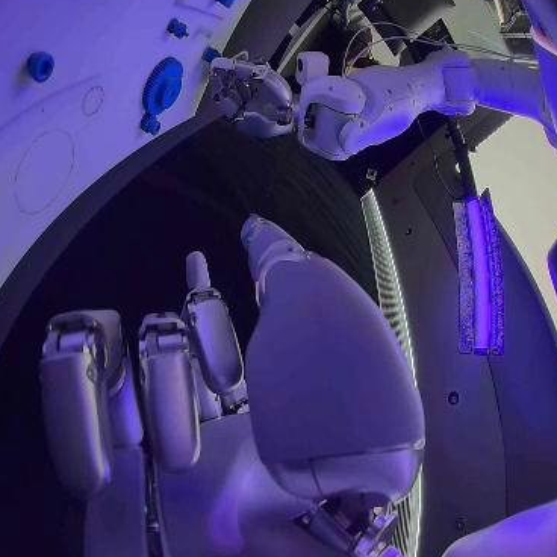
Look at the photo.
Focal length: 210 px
| real distance the surface at (385, 214) to the gear located at (161, 87) | 2612 mm |
| farther one between the surface at (138, 115) and the surface at (174, 115) | the surface at (174, 115) |
| depth to the surface at (141, 103) | 170 mm |
| direct distance the surface at (370, 180)–the surface at (174, 115) | 2930 mm |
